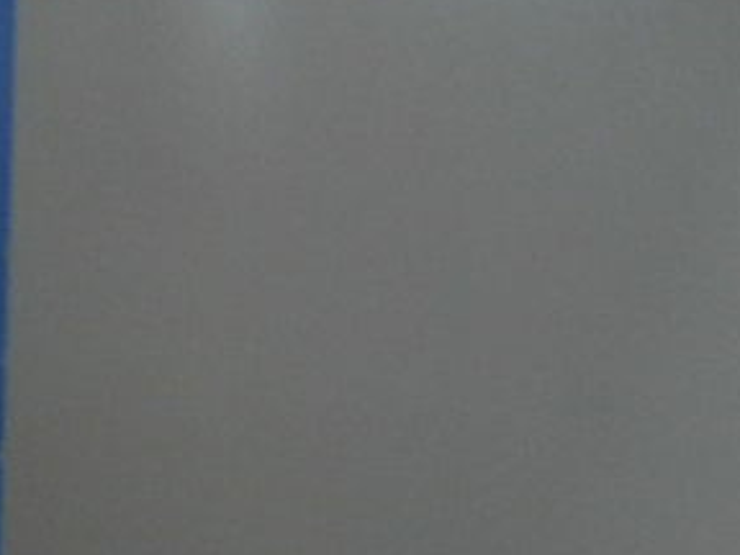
Question: The spot at 332,399 is how far from the camera?
a. 8.9 inches b. 17.0 inches c. 4.7 inches d. 2.5 inches
Answer: b.

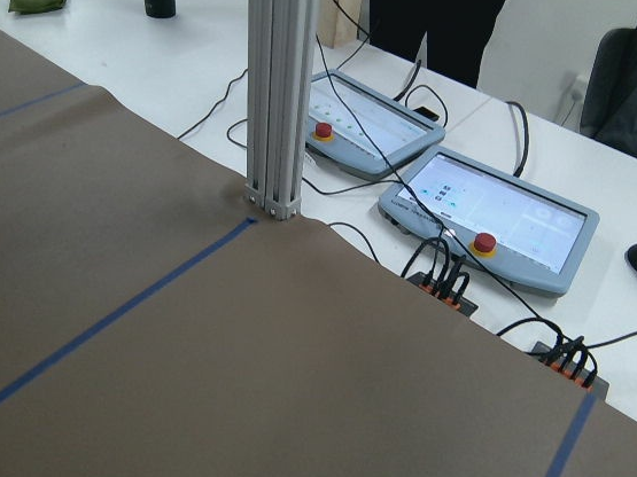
Question: The spot at 118,36 is how far from the camera?
a. 88.4 inches b. 167.2 inches c. 24.7 inches d. 46.7 inches
Answer: d.

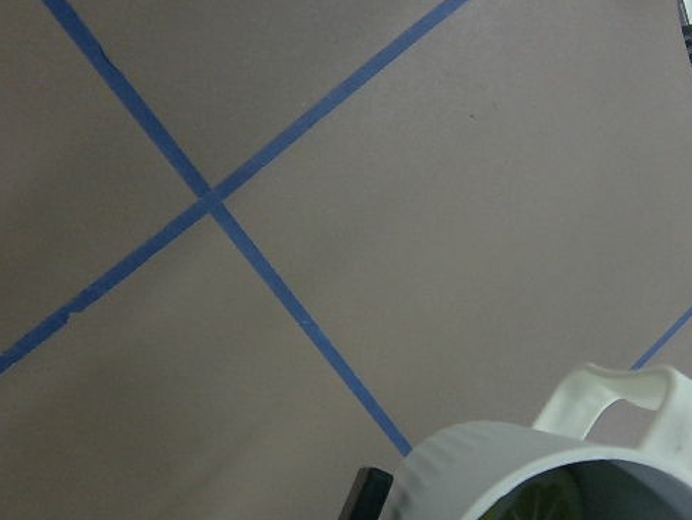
Question: The spot at 275,480 is how far from the camera?
a. 8.7 inches b. 19.1 inches
Answer: b.

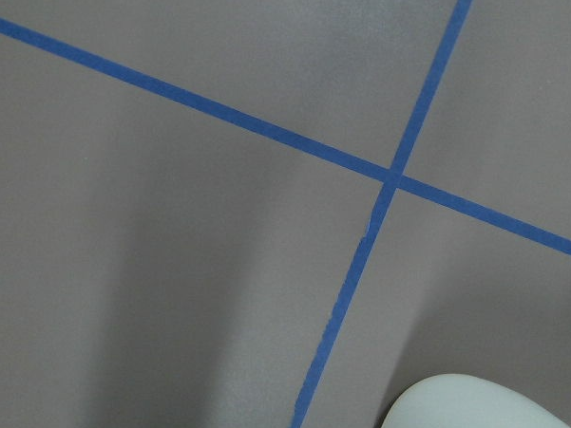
Question: The spot at 555,374 is how far from the camera?
a. 7.1 inches b. 12.6 inches c. 22.1 inches
Answer: b.

